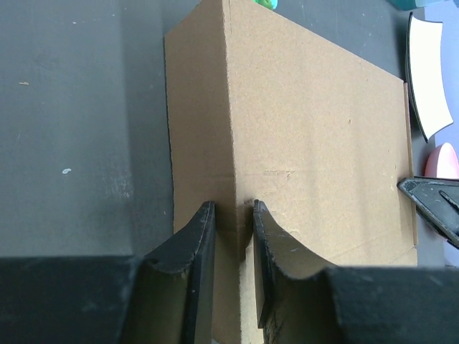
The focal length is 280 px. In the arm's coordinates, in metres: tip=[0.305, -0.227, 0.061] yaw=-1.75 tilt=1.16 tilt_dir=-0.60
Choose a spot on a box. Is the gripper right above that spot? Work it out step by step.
Box: pixel (285, 121)
Spot straight below the gripper: (234, 208)
Error right in the picture: about 0.027 m
Error up in the picture: about 0.050 m
Picture right, in the arm's axes = (cos(yaw), sin(yaw)) = (cos(-1.75), sin(-1.75)) = (-0.178, -0.984)
Picture up, in the arm's axes = (-sin(yaw), cos(yaw)) = (0.984, -0.178)
Move = error right * picture right + error up * picture up = 0.027 * (-0.178, -0.984) + 0.050 * (0.984, -0.178) = (0.044, -0.035) m
Goal = tip + move = (0.305, -0.227) + (0.044, -0.035) = (0.349, -0.262) m
Length of the move = sqrt(0.044^2 + (-0.035)^2) = 0.056 m
Lined up (within 0.02 m)? 0.056 >= 0.02, so no
